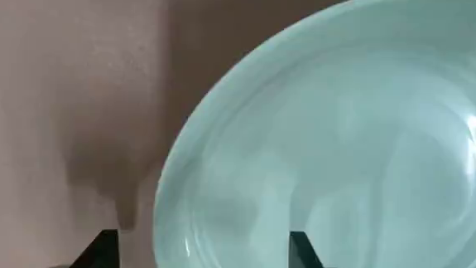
Operator: Which vertical way does the arm shift, in its camera's picture, to aim straight at the green IKEA plate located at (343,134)?
(A) up
(B) down
Robot: (A)
Operator: Which way, and how far, should the hand shift sideways to be centered on the green IKEA plate?
(A) right: 63 millimetres
(B) left: 63 millimetres
Robot: (A)
